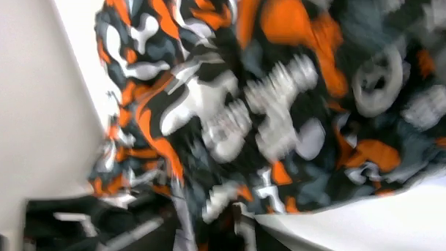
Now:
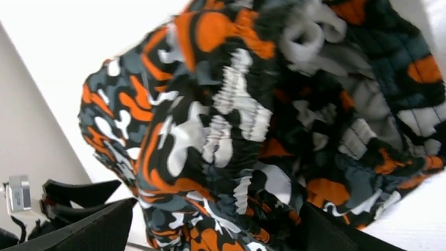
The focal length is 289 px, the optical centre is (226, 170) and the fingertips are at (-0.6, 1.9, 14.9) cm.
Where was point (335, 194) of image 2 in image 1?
[385, 157]
